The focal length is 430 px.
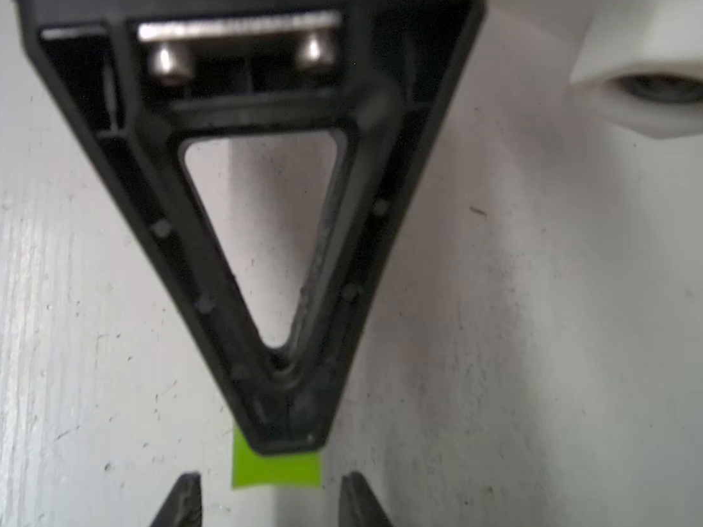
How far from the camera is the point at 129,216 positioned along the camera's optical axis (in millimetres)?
60

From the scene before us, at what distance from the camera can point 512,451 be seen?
0.184 m

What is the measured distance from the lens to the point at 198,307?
2.80 inches

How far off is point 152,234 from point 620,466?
206 mm

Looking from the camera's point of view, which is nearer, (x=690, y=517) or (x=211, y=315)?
(x=211, y=315)

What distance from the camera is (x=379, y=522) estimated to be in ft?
0.268

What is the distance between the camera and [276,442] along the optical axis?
0.281 feet

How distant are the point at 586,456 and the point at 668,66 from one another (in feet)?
0.516

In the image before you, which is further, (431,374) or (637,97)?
(431,374)

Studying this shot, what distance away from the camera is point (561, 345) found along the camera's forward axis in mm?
204

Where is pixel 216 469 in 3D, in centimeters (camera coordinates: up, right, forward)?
(-6.7, -4.8, 14.6)

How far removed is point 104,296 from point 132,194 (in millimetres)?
110

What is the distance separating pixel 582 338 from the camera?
0.209 meters

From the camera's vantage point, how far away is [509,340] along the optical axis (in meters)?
0.197

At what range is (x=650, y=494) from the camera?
19.8cm

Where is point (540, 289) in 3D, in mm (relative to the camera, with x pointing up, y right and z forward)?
(-10, 80, 209)

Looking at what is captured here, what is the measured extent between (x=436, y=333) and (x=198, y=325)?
0.131 m

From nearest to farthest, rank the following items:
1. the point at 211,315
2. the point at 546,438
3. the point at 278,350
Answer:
the point at 211,315 < the point at 278,350 < the point at 546,438

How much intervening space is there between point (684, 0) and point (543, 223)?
146 mm

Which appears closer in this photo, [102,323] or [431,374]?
[102,323]

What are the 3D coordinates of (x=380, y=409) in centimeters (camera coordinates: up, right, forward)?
(-5.2, 0.9, 17.1)

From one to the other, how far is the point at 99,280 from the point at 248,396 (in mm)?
102

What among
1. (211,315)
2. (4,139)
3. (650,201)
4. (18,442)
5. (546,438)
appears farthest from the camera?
(650,201)
